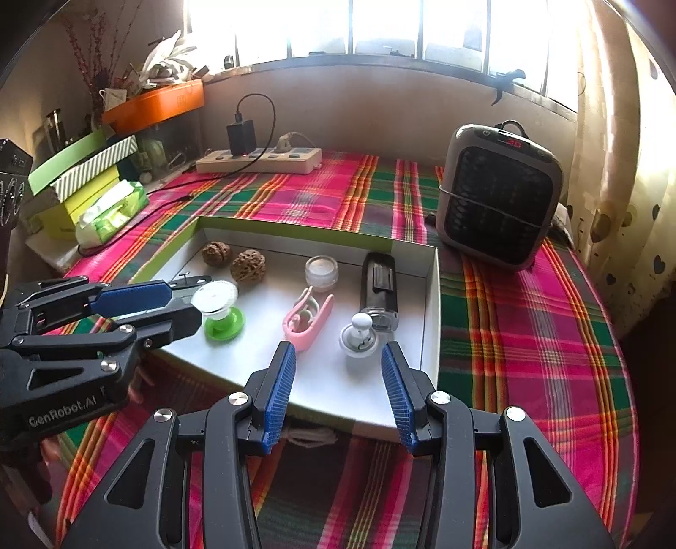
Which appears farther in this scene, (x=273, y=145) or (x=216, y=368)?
(x=273, y=145)

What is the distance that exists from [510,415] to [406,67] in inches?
21.91

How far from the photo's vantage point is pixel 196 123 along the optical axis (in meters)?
0.499

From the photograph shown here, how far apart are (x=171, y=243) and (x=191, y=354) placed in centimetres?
11.4

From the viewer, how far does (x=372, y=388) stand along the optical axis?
155 mm

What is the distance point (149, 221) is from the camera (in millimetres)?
318

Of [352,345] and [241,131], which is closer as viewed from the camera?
[352,345]

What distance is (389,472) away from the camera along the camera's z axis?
0.385ft

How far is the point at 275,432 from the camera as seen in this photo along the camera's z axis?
0.075m

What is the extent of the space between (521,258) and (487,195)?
71 millimetres

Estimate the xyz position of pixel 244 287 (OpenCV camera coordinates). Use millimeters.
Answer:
(-79, 3, 217)

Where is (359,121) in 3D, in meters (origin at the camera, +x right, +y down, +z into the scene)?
(0.049, -0.333, 0.461)

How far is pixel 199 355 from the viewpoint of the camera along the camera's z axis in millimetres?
169

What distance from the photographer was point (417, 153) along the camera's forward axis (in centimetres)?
46.9

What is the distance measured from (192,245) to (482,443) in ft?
0.936

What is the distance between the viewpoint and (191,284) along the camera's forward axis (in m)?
0.190

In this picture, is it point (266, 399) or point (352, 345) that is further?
point (352, 345)

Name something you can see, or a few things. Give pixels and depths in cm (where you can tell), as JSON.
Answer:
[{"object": "clear jar", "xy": [321, 273]}, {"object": "green tissue pack", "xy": [114, 213]}, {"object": "green-based white-topped spool", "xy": [220, 308], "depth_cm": 16.0}, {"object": "pink clip", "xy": [309, 319], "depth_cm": 17.9}, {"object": "grey heater", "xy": [499, 207], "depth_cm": 19.3}, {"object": "black charger", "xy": [241, 138], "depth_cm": 40.3}]
